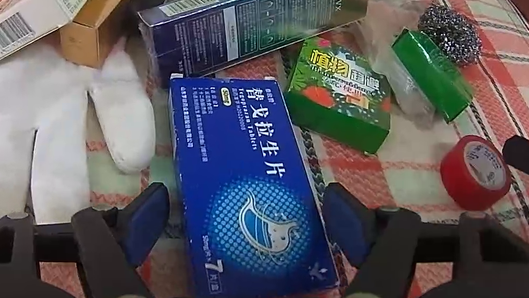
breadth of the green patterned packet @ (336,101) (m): 0.061
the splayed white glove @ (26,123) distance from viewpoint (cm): 16.0
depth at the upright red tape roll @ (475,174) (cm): 18.6
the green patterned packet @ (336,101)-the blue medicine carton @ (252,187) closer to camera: blue medicine carton
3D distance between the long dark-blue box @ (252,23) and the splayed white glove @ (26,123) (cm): 12.6
